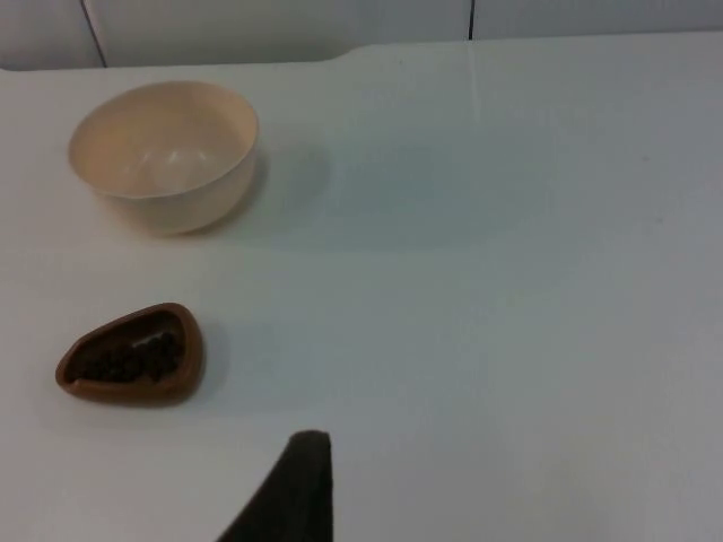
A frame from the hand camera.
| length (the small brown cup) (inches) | 3.6 |
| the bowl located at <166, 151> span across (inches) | 5.5 |
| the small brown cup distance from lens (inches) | 18.9 |
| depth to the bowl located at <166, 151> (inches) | 23.7 |
